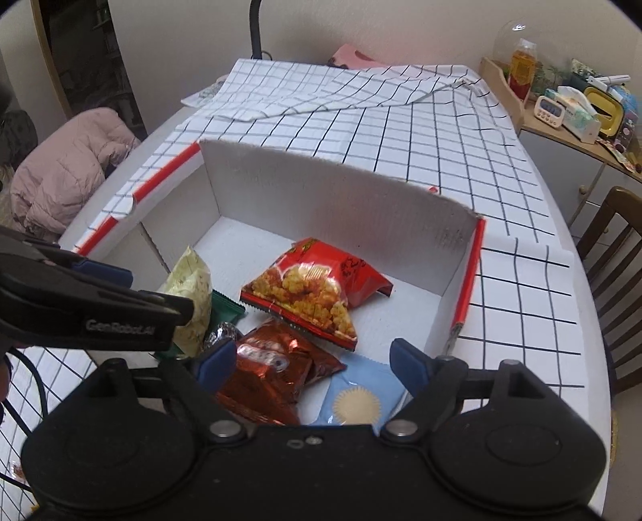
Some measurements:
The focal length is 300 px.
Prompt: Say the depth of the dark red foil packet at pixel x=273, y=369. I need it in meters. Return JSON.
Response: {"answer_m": 0.183}

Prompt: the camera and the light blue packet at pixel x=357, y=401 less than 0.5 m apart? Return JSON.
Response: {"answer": true}

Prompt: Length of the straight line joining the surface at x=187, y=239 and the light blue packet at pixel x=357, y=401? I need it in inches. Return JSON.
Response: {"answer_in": 9.7}

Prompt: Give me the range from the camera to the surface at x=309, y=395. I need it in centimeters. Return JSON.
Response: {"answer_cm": 22.2}

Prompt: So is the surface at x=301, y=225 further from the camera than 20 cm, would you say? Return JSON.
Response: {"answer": true}

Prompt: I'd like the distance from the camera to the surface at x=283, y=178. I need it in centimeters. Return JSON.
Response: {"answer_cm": 26.8}

